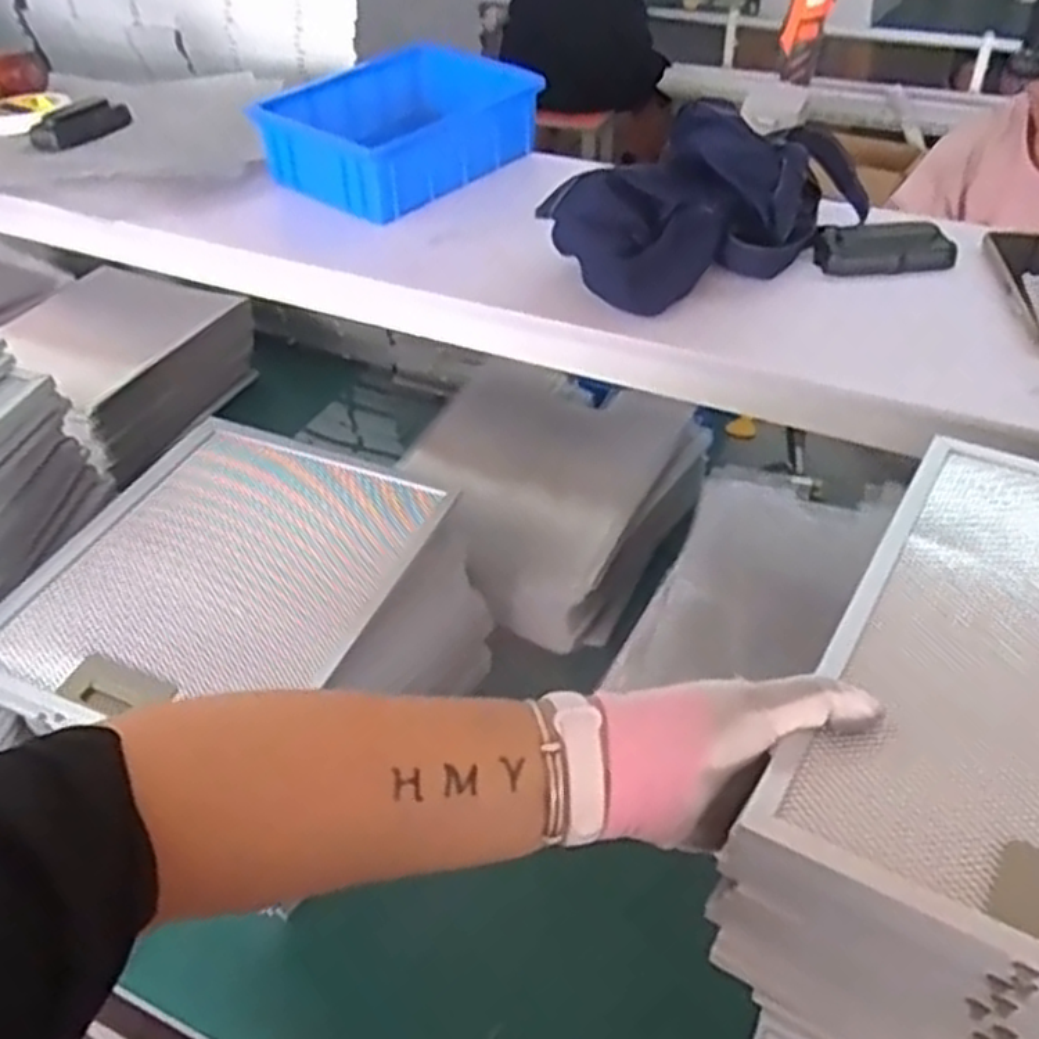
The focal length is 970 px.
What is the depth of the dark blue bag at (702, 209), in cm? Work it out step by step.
Edges: (585, 284), (827, 132)
Real span ≈ 23.3 cm
Span in the image = √((827 − 585)² + (284 − 132)²) = 286 px
Distance from the camera = focal length × real span / span in the image = 970 × 23.3 / 286 = 79.0 cm
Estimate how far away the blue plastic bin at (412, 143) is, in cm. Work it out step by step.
Edges: (272, 180), (542, 82)
Real span ≈ 28.2 cm
Span in the image = √((542 − 272)² + (180 − 82)²) = 287 px
Distance from the camera = focal length × real span / span in the image = 970 × 28.2 / 287 = 95.3 cm
